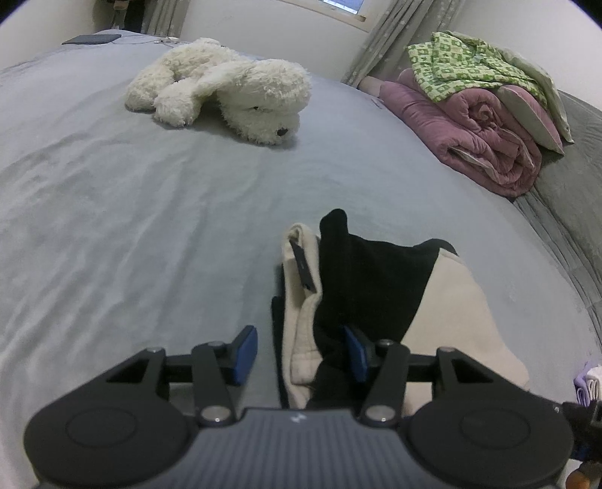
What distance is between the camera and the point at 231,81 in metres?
0.28

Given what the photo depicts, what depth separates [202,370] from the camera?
0.08 metres

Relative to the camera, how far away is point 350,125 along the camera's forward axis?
58.7 centimetres

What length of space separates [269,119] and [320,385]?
1.082 feet

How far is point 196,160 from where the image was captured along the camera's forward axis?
26.7 centimetres

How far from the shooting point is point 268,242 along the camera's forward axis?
0.23 metres

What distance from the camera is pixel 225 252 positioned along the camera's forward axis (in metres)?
0.20

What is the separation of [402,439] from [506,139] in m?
1.04

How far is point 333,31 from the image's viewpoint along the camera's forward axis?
1630 mm

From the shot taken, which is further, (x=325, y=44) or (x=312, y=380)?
(x=325, y=44)

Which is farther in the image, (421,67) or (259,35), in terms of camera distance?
(259,35)

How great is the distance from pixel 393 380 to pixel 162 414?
0.205ft

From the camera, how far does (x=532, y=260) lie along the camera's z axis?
51.6 cm

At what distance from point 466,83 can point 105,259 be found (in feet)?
3.27

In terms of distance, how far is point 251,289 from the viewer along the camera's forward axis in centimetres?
18.9

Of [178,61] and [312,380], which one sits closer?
[312,380]

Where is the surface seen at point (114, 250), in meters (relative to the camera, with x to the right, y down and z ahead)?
(-0.127, -0.010, 0.163)

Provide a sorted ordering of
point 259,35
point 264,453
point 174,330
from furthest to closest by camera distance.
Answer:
1. point 259,35
2. point 174,330
3. point 264,453

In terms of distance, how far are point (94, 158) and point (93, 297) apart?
6.65 inches

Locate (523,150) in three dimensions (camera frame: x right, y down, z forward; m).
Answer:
(0.800, -0.404, 0.690)

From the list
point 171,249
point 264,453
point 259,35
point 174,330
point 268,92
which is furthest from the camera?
point 259,35

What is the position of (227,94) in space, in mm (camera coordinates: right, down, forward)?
(-90, -215, 301)

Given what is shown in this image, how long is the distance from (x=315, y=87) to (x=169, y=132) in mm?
671
